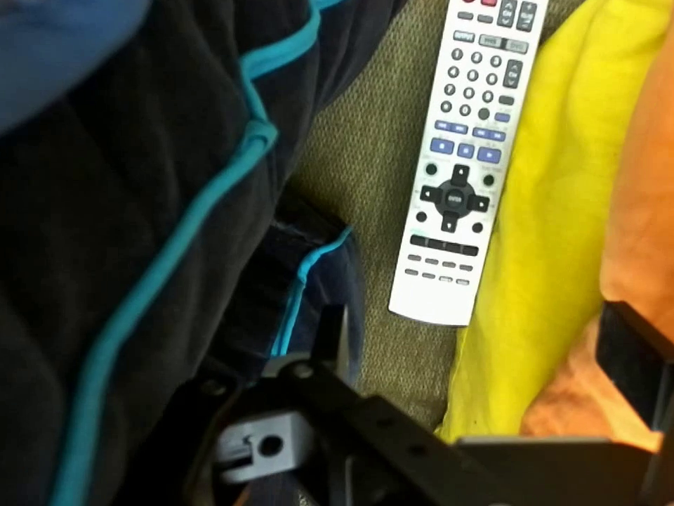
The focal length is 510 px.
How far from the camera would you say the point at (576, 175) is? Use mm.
243 mm

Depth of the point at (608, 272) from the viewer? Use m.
0.178 m

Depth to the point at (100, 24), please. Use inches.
3.5 in

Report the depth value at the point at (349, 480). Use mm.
96 mm

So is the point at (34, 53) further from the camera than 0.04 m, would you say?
yes

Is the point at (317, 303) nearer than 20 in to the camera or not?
yes

